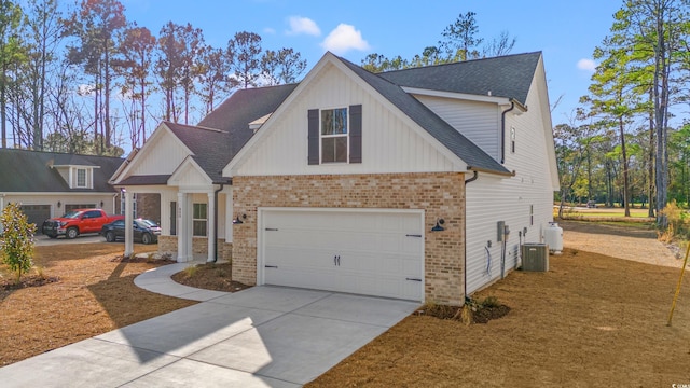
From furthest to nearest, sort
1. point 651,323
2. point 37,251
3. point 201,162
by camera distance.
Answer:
1. point 37,251
2. point 201,162
3. point 651,323

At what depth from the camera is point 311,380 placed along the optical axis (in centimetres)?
545

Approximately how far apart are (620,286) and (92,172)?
32.3 m

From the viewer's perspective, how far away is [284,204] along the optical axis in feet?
36.1

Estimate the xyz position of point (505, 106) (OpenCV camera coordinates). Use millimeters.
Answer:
(4345, -2385, 11562)

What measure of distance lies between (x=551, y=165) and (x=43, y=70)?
139ft

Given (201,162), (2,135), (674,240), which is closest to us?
(201,162)

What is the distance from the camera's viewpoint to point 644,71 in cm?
3538

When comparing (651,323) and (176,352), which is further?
(651,323)

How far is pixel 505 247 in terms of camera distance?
1250 centimetres

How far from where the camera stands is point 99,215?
27.0m

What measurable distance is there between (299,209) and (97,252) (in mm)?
12388

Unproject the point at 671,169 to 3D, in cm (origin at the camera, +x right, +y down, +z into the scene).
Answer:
(4172, -310, 5450)

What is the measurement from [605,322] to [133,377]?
318 inches

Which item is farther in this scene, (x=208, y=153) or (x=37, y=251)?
(x=37, y=251)

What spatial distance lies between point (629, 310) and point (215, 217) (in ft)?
38.4

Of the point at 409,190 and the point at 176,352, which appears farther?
the point at 409,190

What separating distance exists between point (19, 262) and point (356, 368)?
1053 cm

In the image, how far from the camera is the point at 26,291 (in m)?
10.7

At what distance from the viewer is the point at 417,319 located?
8148 millimetres

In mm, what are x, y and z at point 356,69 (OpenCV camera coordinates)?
(275, -3026, 10352)

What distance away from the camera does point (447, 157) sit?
892 centimetres

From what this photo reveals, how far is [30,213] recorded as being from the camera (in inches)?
1050
